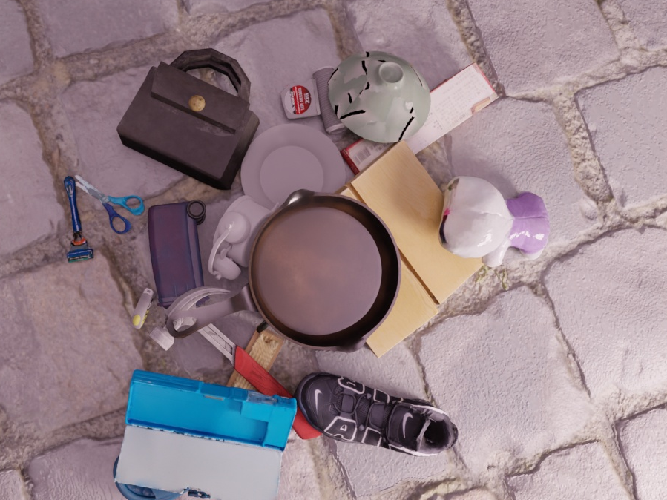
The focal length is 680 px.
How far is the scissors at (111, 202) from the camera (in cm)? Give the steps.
Edges: (75, 185), (144, 209)
Physical size parallel to the image plane ≈ 11.9 cm
Size in pixels = √((144 − 75)² + (209 − 185)²) = 73 px
Distance = focal length × physical size / size in pixels = 680 × 11.9 / 73 = 110.8 cm
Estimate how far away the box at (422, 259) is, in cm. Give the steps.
Edges: (345, 187), (437, 313)
Physical size parallel to the image plane ≈ 25.0 cm
Size in pixels = √((437 − 345)² + (313 − 187)²) = 156 px
Distance = focal length × physical size / size in pixels = 680 × 25.0 / 156 = 109.0 cm
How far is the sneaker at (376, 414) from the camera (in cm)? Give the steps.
Edges: (294, 393), (456, 441)
Physical size parallel to the image plane ≈ 25.0 cm
Size in pixels = √((456 − 294)² + (441 − 393)²) = 169 px
Distance = focal length × physical size / size in pixels = 680 × 25.0 / 169 = 100.6 cm
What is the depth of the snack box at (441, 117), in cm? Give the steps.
Edges: (351, 170), (488, 79)
Physical size parallel to the image plane ≈ 27.5 cm
Size in pixels = √((488 − 351)² + (170 − 79)²) = 164 px
Distance = focal length × physical size / size in pixels = 680 × 27.5 / 164 = 114.0 cm
